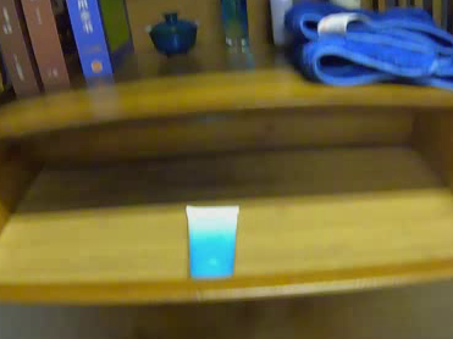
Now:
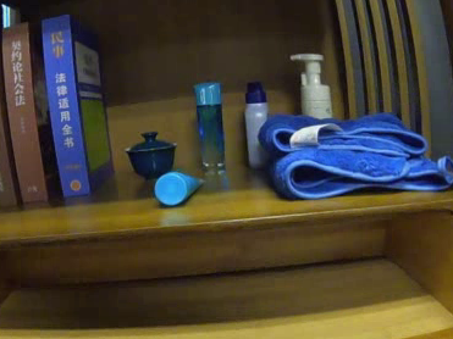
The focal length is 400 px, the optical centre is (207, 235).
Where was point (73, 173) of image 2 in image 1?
[94, 56]
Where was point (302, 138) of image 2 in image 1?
[329, 27]
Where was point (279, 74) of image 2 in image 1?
out of view
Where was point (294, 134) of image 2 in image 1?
[322, 23]
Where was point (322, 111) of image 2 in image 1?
out of view
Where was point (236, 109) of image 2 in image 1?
out of view
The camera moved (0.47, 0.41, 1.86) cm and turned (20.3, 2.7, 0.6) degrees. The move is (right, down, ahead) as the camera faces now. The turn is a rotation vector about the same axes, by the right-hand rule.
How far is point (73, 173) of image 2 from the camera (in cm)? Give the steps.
Same point in image 1: (94, 56)
Lens distortion: too large to triangulate
Depth ≈ 50.6 cm
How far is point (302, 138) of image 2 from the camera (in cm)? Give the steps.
Same point in image 1: (329, 27)
Lens distortion: too large to triangulate
Depth ≈ 37.5 cm
